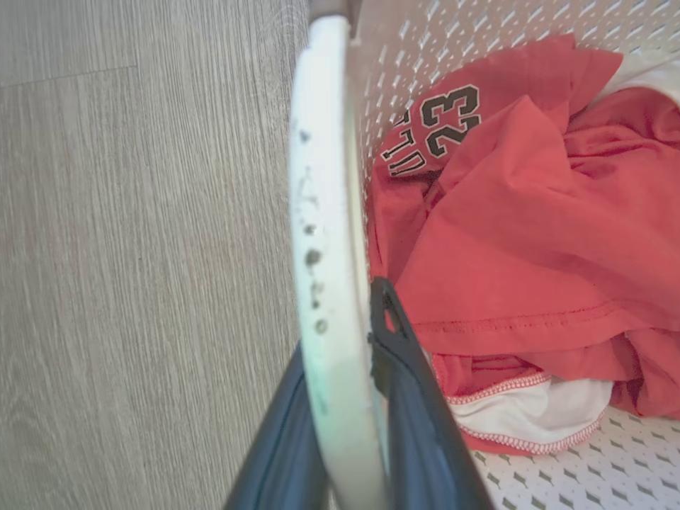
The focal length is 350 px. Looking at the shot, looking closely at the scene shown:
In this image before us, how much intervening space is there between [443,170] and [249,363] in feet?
0.588

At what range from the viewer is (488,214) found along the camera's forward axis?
133 mm

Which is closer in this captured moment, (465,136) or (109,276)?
(465,136)

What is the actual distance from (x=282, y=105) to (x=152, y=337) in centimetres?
18.5

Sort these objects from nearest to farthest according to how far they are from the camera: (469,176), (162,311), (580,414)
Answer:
(469,176), (580,414), (162,311)

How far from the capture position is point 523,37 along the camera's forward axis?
152mm

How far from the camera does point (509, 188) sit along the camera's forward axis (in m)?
0.122

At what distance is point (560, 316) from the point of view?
143 mm

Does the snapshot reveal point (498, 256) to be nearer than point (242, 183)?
Yes

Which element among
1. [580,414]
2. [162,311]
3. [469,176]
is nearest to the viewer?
[469,176]

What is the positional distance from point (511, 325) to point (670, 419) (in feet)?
0.402

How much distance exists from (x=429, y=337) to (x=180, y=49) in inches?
10.04

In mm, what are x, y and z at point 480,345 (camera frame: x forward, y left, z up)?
(151, -63, -40)

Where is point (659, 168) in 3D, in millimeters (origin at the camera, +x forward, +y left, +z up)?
(155, -159, 43)

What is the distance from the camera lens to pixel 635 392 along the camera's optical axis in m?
0.174

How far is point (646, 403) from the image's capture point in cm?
16.5

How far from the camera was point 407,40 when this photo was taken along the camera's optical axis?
135 mm

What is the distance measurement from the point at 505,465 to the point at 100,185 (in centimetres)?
29.8

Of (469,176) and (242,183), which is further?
(242,183)

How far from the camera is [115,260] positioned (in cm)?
24.4

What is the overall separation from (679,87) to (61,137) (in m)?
0.378

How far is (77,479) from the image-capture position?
0.250 meters

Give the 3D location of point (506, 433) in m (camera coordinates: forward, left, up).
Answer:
(0.161, -0.080, -0.086)
